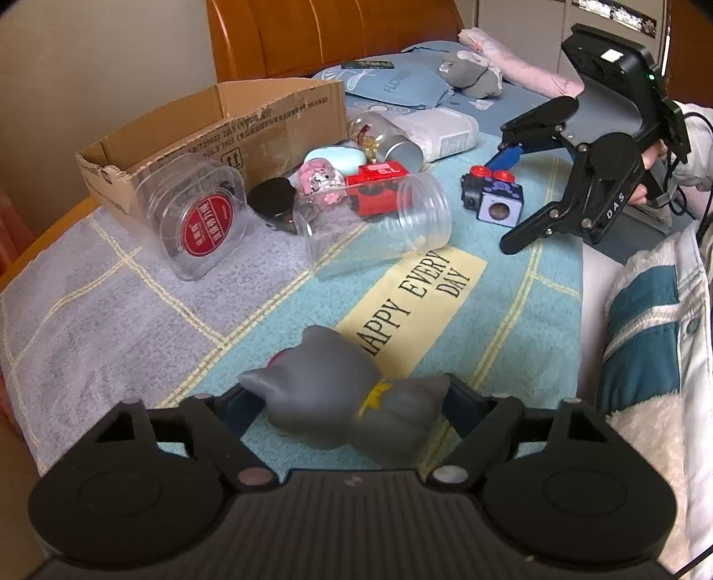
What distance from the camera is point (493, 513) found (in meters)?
0.046

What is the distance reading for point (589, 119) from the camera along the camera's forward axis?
0.605 ft

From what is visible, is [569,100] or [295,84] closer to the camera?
[569,100]

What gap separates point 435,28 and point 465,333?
1919mm

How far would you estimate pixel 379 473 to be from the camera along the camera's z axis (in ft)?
0.197

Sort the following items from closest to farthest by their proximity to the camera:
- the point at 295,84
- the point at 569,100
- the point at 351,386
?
1. the point at 351,386
2. the point at 569,100
3. the point at 295,84

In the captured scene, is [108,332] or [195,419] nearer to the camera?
[195,419]

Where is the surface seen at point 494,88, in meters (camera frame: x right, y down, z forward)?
(0.444, -0.658, 0.815)

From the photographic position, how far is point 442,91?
0.822 metres

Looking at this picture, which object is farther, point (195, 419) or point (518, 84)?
point (518, 84)

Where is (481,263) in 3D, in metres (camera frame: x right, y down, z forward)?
(0.090, -0.025, 0.218)

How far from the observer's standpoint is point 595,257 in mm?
322

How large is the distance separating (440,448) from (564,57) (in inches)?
134.05

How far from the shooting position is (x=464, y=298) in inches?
7.73

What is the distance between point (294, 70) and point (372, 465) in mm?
1095

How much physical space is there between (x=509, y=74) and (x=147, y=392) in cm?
155.8

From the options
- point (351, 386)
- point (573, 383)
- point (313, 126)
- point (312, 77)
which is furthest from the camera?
point (312, 77)

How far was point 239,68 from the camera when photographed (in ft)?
2.356

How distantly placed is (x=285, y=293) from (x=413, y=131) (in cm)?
22.6

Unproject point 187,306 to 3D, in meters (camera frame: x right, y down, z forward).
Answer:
(-0.108, 0.004, 0.198)

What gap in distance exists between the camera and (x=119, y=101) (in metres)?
0.628

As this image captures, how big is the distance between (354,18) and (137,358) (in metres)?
1.350

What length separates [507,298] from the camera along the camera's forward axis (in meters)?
0.195
